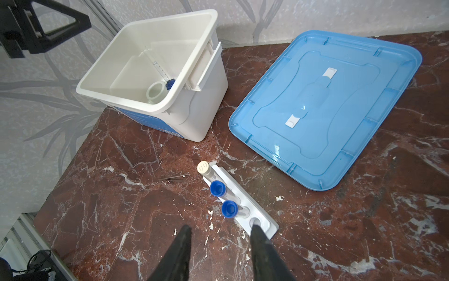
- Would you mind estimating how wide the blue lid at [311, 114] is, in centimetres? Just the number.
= 26.1
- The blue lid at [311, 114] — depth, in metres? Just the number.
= 0.333
